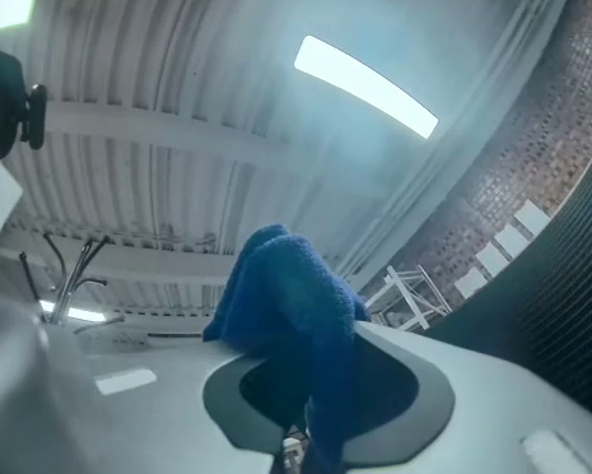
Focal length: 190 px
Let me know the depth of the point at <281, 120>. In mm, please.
1493

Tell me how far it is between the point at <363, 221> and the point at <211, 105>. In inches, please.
90.1

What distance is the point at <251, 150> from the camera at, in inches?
55.7

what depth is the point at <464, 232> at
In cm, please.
152.5

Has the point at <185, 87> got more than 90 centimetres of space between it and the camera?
yes

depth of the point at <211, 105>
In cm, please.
130.0

